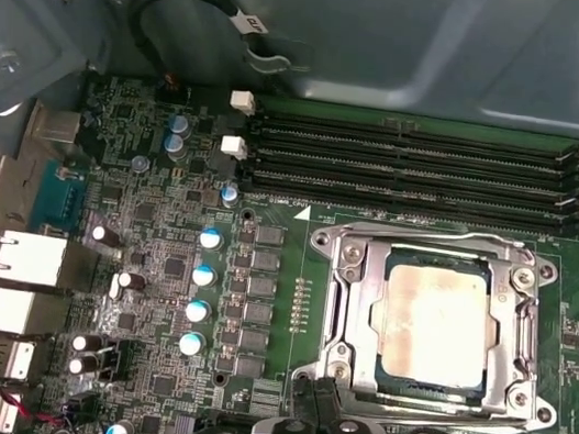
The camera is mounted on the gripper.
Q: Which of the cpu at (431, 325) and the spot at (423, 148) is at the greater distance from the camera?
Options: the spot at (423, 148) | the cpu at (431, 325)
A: the spot at (423, 148)
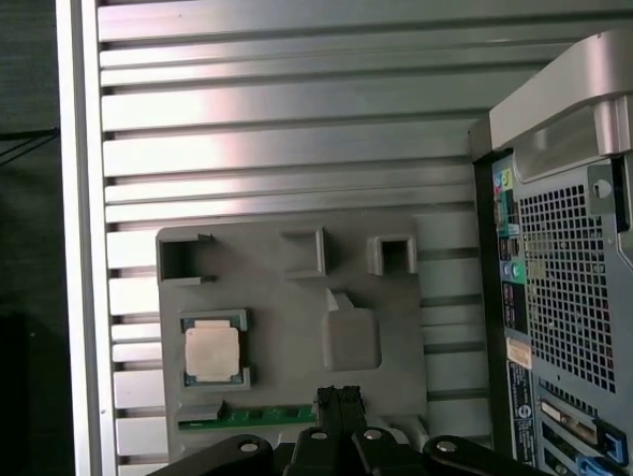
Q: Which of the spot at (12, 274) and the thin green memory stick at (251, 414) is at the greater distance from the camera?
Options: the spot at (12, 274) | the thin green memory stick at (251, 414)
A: the spot at (12, 274)
